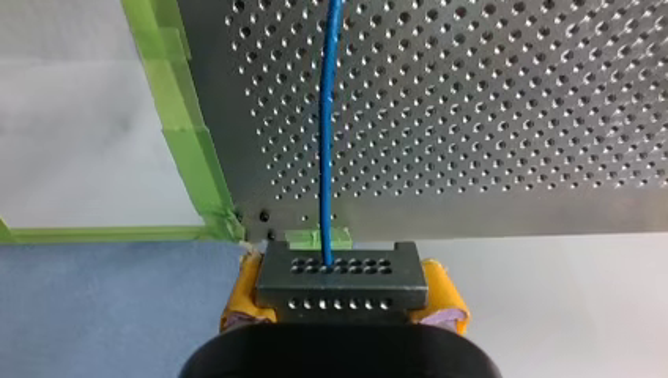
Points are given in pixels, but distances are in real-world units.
Operator: I want to know how far pixel (345, 235) is from pixel (296, 76).
Robot: 17.8 cm.
Operator: How far does the camera sit from pixel (560, 63)?
Robot: 34.9 cm.
Operator: Any idea how far pixel (560, 63) is from pixel (317, 180)?
Robot: 22.2 cm.
Operator: From where this photo was taken, how far away is pixel (317, 180)?
Robot: 44.8 cm.
Operator: between pixel (345, 235) and pixel (462, 25) which is further from camera
Robot: Pixel (345, 235).
